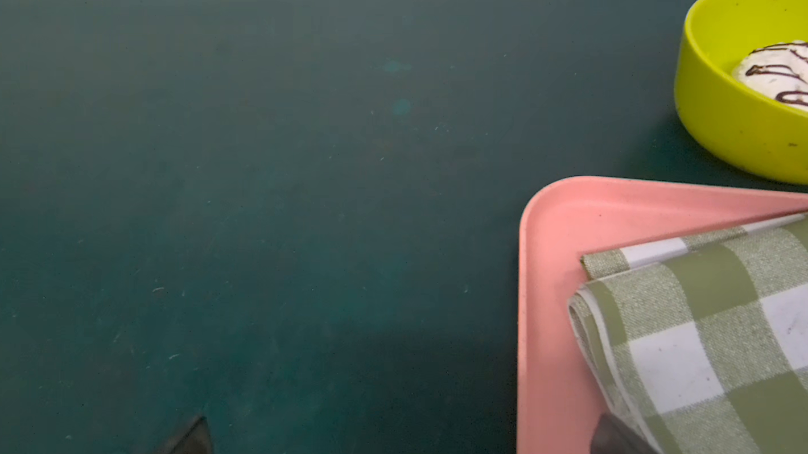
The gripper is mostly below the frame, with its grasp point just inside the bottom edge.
Horizontally, the pink tray at pixel (558, 302) is offset from the gripper to the right.
Horizontally, the checked cloth at pixel (784, 331) is offset from the gripper to the right.
Along the tool axis, the checked cloth at pixel (784, 331) sits beyond the tool tip by 4.9 cm.
